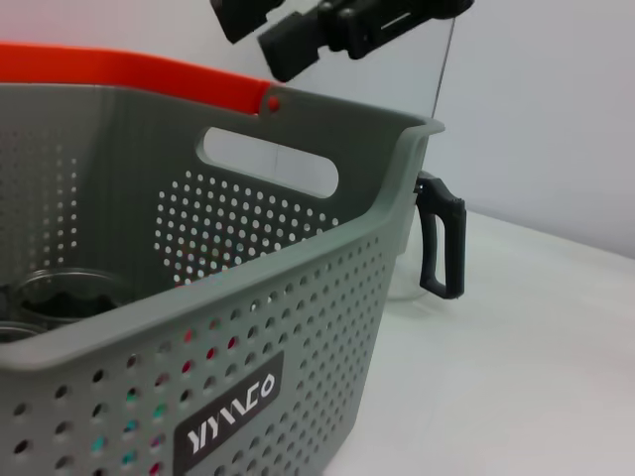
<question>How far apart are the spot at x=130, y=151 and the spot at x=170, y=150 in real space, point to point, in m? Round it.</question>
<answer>They're about 0.03 metres apart.</answer>
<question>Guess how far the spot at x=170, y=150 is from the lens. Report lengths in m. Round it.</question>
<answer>That's 0.44 metres.</answer>
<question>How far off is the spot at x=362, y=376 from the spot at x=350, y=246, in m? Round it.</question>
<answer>About 0.11 metres apart.</answer>
